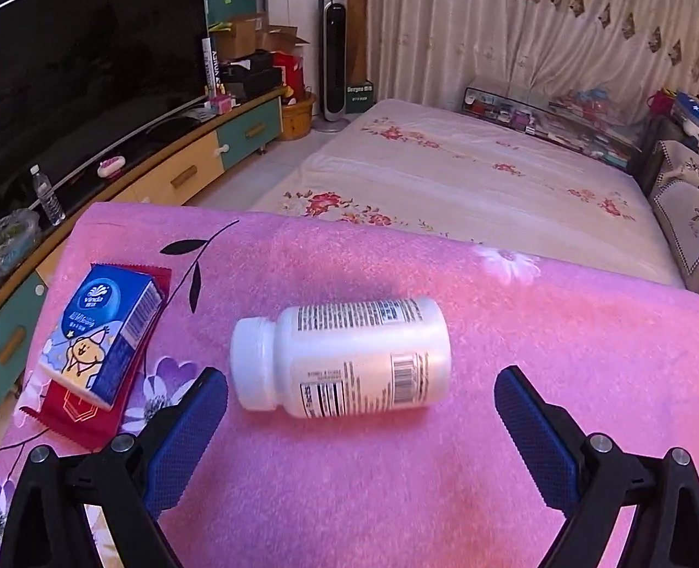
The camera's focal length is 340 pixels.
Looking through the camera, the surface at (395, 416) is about 0.14 m away.
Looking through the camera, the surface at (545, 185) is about 1.30 m away.
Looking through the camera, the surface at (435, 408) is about 0.14 m away.
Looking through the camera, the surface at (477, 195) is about 1.21 m away.
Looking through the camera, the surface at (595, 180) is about 1.39 m away.
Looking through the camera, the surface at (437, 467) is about 0.12 m away.
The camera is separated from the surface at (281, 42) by 1.55 m.
